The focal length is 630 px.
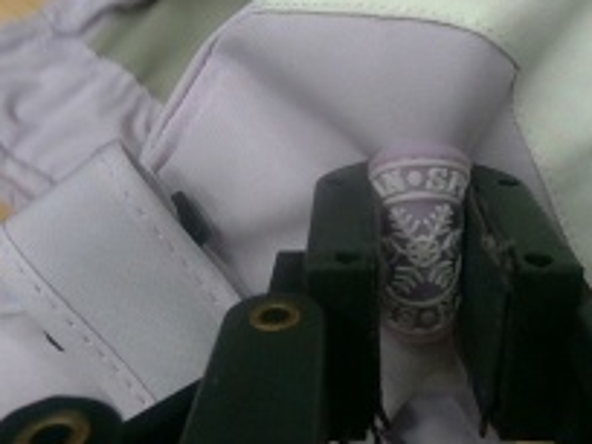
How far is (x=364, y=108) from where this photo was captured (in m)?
0.098

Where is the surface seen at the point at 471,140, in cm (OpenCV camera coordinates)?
(2.8, -1.3, 9.8)

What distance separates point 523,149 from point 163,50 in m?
0.198

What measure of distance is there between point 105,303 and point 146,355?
0.010 meters

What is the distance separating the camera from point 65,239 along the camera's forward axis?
0.099m

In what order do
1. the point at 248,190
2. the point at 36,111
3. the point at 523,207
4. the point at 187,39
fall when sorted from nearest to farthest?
the point at 523,207 < the point at 248,190 < the point at 36,111 < the point at 187,39

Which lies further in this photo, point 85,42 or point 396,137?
point 85,42

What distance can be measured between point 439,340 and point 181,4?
8.93 inches

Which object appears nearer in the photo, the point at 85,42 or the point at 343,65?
the point at 343,65

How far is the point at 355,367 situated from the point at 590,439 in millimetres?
27

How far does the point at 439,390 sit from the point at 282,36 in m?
0.061

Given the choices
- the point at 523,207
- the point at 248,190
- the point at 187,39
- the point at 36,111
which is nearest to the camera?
the point at 523,207

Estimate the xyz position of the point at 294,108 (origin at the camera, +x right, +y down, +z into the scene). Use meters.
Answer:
(0.000, -0.019, 0.106)

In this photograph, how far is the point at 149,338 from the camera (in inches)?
3.82

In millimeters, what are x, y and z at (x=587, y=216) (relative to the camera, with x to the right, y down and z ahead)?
(52, -1, 107)

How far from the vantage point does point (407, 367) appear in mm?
98

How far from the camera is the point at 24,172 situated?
0.237 metres

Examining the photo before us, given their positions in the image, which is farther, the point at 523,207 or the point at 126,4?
the point at 126,4

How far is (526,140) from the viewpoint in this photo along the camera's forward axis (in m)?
0.101

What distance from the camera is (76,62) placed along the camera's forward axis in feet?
0.855

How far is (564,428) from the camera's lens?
74 millimetres

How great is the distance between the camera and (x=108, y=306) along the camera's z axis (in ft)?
0.322

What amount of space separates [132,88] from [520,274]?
21.3 centimetres
